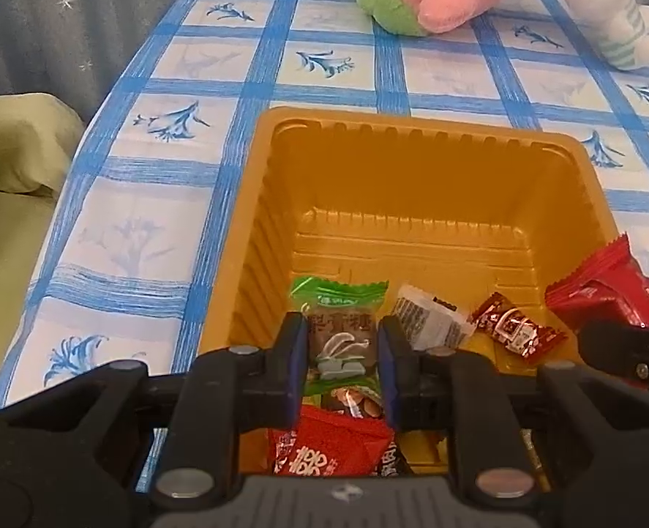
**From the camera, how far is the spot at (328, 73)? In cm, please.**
47.6 centimeters

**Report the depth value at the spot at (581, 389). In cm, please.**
8.7 centimeters

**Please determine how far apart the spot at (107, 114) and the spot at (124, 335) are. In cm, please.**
21.9 centimeters

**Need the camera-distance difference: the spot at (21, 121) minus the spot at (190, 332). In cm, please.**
42.8 centimeters

